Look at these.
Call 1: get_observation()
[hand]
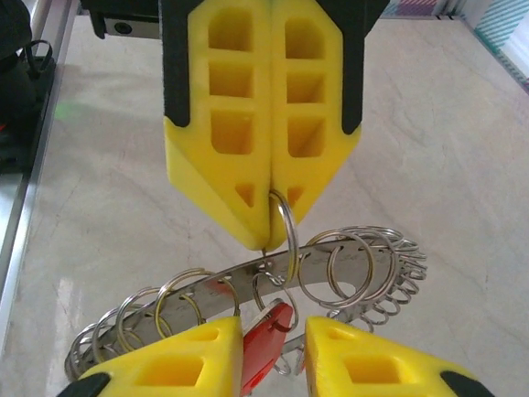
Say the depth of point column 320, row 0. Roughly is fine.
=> Approx. 9 cm
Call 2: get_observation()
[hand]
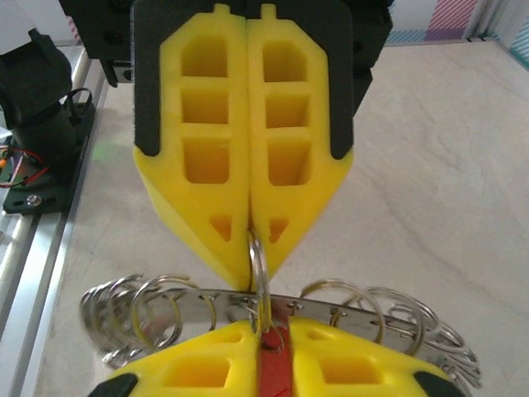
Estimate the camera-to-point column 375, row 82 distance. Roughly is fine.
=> Approx. 58 cm
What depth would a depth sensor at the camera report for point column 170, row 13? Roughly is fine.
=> Approx. 8 cm
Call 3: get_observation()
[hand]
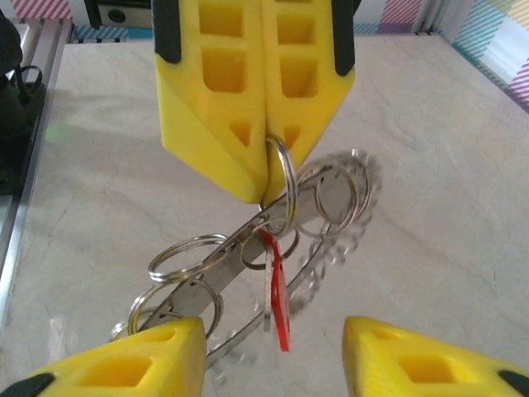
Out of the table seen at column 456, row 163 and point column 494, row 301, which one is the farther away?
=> The table seen at column 456, row 163
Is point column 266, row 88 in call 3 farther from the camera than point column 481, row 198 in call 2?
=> Nope
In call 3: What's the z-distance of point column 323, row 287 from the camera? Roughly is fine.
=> Approx. 33 cm
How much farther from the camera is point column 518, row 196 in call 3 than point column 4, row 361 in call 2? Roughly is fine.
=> 14 cm
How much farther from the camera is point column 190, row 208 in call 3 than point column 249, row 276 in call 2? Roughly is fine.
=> 30 cm
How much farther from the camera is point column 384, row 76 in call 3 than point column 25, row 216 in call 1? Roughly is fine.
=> 24 cm
